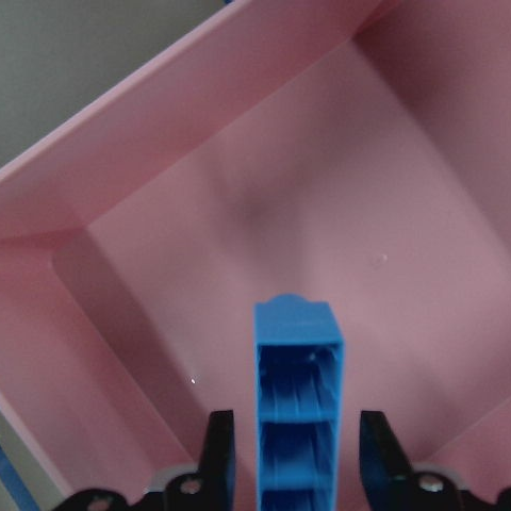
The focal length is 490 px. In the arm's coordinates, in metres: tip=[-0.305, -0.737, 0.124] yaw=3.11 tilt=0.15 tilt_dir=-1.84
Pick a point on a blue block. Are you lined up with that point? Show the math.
Blue block: at (299, 343)
Where the gripper would land: (299, 426)
Gap right in the picture ≈ 0.002 m
Gap up in the picture ≈ 0.027 m
Picture right, in the arm's axes = (cos(yaw), sin(yaw)) = (cos(3.11), sin(3.11)) = (-1.000, 0.032)
Picture up, in the arm's axes = (-sin(yaw), cos(yaw)) = (-0.032, -1.000)
Move = gap right × picture right + gap up × picture up = 0.002 × (-1.000, 0.032) + 0.027 × (-0.032, -1.000) = (-0.003, -0.027) m
Target = tip + move = (-0.305, -0.737) + (-0.003, -0.027) = (-0.308, -0.764) m
Length of the move = √((-0.003)² + (-0.027)²) = 0.027 m
Lined up (within 0.02 m)? 0.027 ≥ 0.02, so no
